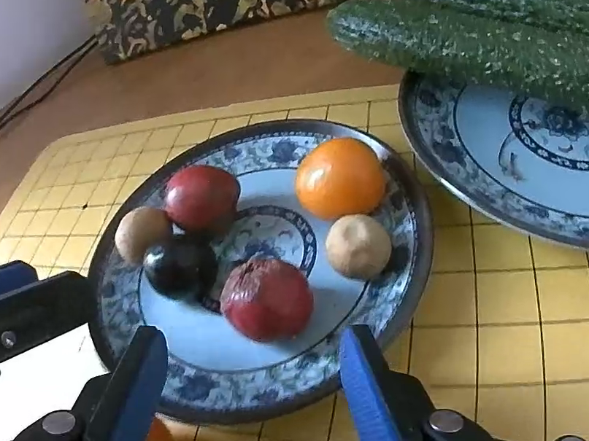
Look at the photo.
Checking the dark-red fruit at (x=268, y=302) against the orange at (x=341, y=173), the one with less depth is the dark-red fruit.
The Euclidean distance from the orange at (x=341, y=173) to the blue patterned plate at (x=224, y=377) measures 3 inches.
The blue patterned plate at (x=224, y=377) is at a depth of 6 inches.
